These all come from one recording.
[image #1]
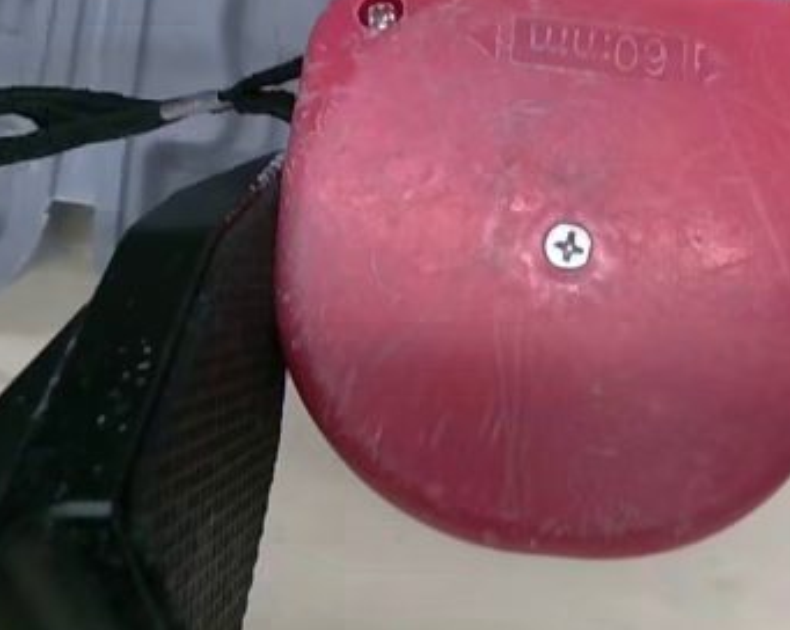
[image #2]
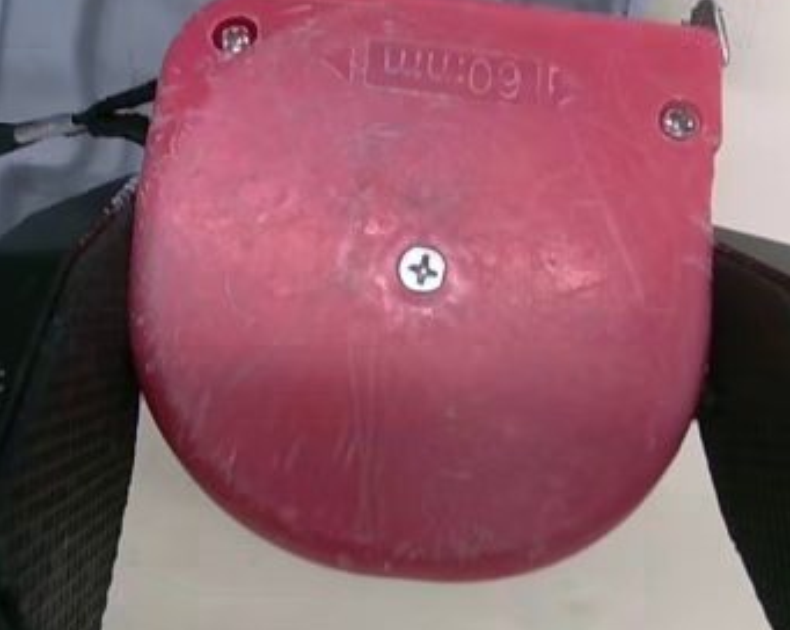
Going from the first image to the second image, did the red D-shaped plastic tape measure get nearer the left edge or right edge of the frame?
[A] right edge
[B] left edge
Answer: B
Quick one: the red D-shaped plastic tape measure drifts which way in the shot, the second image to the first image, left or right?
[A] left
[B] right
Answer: B
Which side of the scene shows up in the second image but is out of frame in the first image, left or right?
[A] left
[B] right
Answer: B
